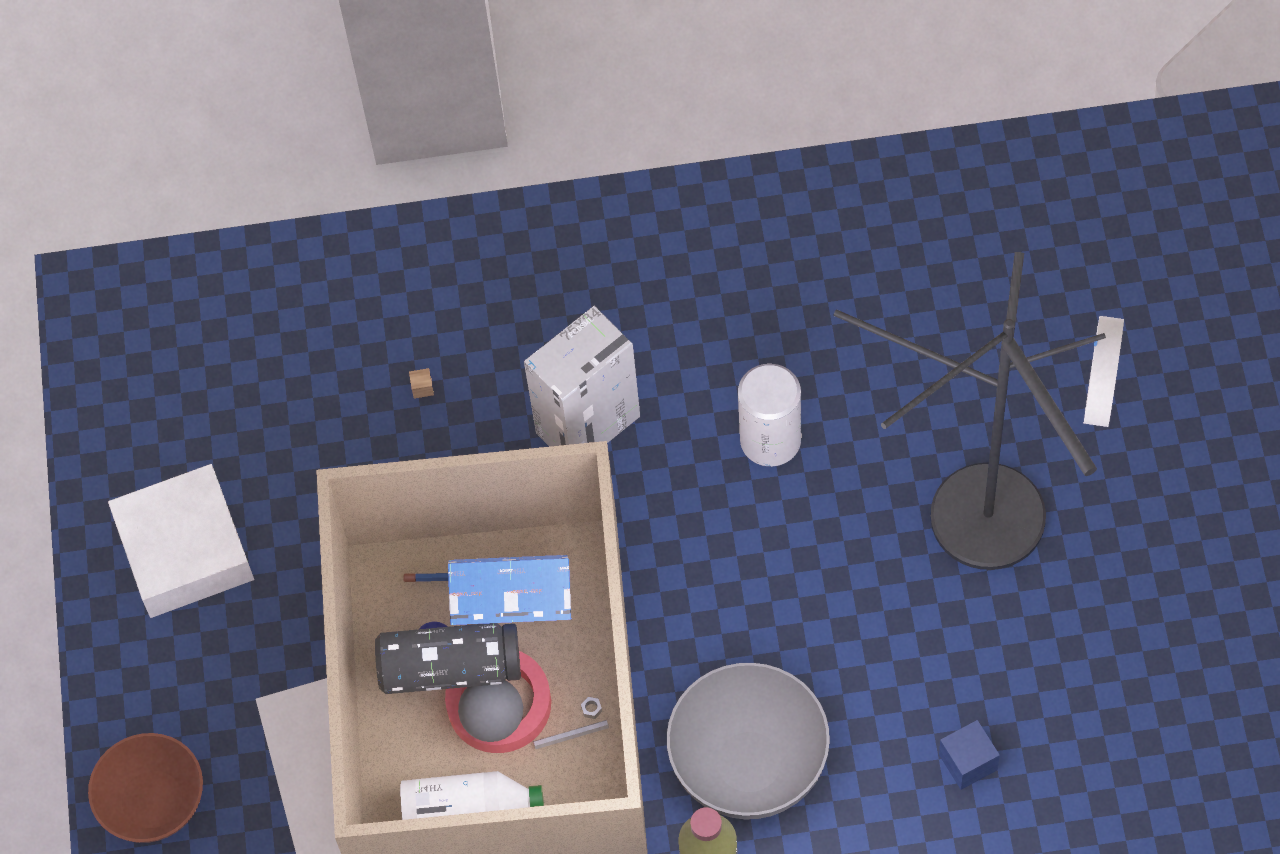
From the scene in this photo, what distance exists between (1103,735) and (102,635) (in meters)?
1.059

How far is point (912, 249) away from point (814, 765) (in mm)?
632

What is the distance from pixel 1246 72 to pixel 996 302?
0.843 m

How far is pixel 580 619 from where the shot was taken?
356.6 cm

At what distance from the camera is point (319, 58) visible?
5.005m

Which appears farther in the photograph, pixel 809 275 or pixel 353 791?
pixel 809 275

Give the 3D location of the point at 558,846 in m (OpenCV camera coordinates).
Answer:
(-0.081, 0.419, 3.374)

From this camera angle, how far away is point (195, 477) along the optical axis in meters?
3.609

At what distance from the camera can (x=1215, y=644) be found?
11.560ft

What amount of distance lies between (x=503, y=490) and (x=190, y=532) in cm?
34.1

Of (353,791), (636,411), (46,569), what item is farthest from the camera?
(46,569)

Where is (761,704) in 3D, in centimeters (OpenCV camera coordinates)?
(12.6, 28.7, 349.6)

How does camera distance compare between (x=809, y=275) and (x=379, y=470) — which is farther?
(x=809, y=275)

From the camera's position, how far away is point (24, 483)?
15.477 ft

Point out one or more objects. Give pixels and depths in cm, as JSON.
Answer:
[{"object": "box", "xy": [180, 541], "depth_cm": 357.7}, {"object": "nut", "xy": [595, 712], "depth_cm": 350.8}]

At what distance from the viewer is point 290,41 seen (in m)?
5.021

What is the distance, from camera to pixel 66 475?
3673 mm

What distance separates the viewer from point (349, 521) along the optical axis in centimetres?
356.2
